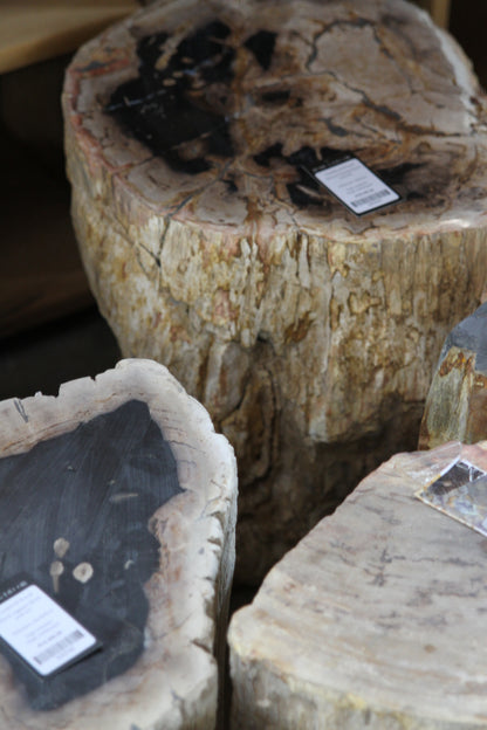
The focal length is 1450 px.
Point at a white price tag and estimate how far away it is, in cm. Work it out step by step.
Position in the image: (356, 186)
Edges: (314, 170), (396, 201)
Apparent size = sqrt((396 - 314)^2 + (201 - 170)^2) = 88 px
Physical size ≈ 7.5 cm
Distance = focal length * physical size / apparent size = 1450 * 7.5 / 88 = 123.6 cm
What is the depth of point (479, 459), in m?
1.070
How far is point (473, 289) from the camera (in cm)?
123.3
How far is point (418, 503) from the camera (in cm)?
103.6
